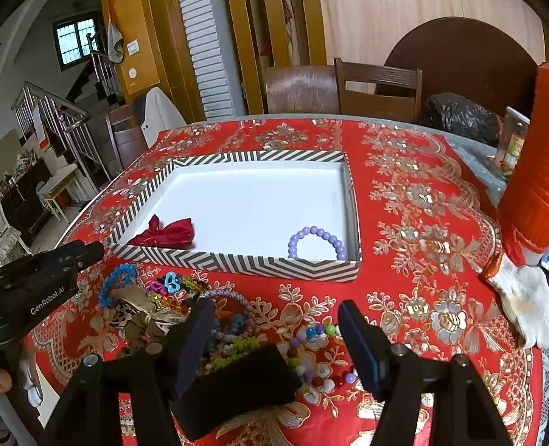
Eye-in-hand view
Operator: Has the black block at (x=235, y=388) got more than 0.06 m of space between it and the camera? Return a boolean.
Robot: True
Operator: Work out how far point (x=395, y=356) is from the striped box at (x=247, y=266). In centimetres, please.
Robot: Approximately 18.0 cm.
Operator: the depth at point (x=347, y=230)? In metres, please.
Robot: Looks like 0.278 m.
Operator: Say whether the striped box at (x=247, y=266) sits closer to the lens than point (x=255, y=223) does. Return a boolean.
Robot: True
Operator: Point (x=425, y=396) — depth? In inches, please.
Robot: I'd say 4.9 in.
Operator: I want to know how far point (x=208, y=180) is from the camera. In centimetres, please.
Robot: Looks like 40.6 cm.
